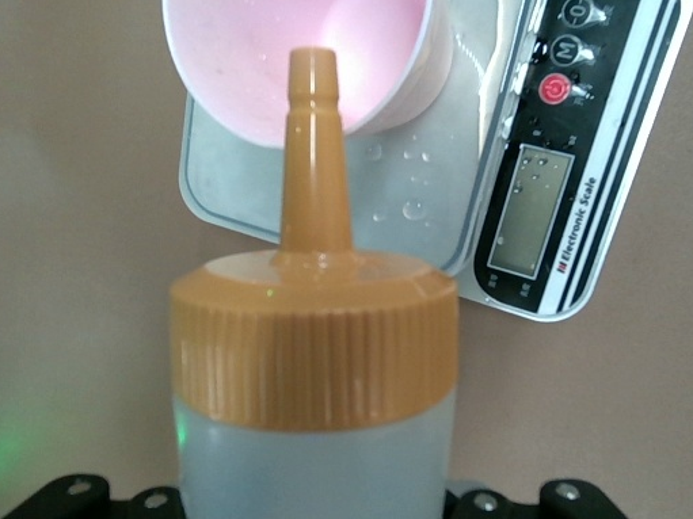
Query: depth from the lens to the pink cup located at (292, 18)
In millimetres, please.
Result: Roughly 188 mm.
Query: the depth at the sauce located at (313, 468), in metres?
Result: Estimated at 0.077 m.
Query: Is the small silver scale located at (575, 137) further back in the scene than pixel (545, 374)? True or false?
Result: false
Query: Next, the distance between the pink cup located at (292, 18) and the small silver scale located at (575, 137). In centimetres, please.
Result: The distance is about 11.8 cm.
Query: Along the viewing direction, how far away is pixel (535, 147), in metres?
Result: Roughly 0.211 m from the viewpoint.
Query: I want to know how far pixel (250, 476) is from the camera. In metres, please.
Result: I'd estimate 0.079 m.
